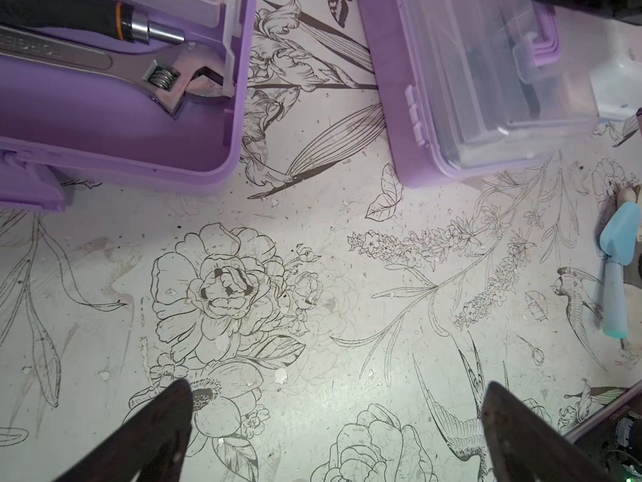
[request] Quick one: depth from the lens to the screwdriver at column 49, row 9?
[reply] 20.9 centimeters, roughly.
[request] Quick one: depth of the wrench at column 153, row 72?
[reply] 24.9 centimeters, roughly.
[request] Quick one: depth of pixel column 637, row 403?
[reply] 39.8 centimeters, roughly.
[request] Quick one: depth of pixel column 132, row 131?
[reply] 24.5 centimeters, roughly.
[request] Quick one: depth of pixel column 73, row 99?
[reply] 23.4 centimeters, roughly.
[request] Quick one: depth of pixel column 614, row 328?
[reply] 37.7 centimeters, roughly.
